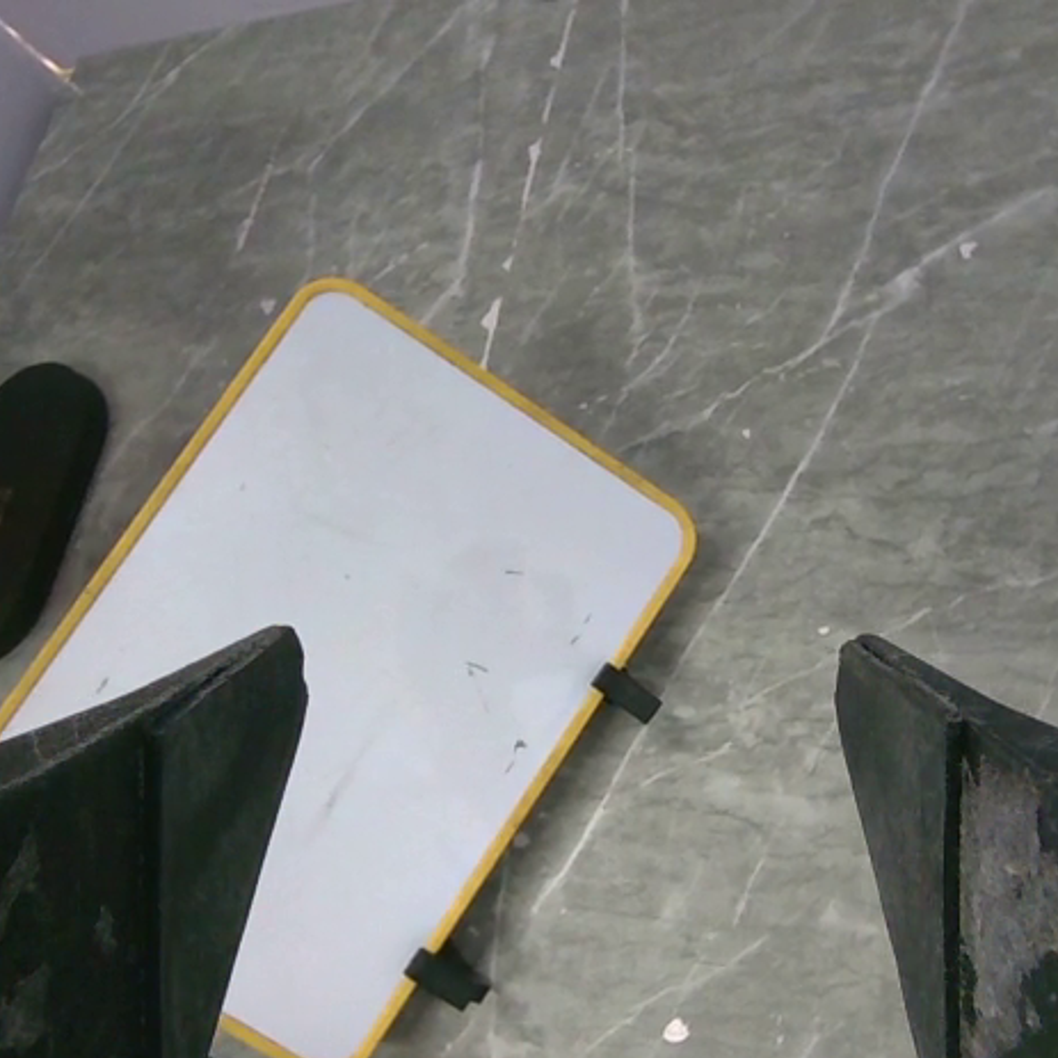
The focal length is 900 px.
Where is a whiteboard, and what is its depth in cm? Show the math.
Position in the image: (371, 497)
Edge pixels: (122, 541), (522, 814)
Size in the image = √((522 - 122)² + (814 - 541)²) = 484 px
Physical size ≈ 20.9 cm
Depth = focal length × physical size / size in the image = 900 × 20.9 / 484 = 38.9 cm
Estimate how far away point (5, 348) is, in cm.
69.6
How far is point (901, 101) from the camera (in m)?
0.484
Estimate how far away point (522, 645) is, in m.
0.402
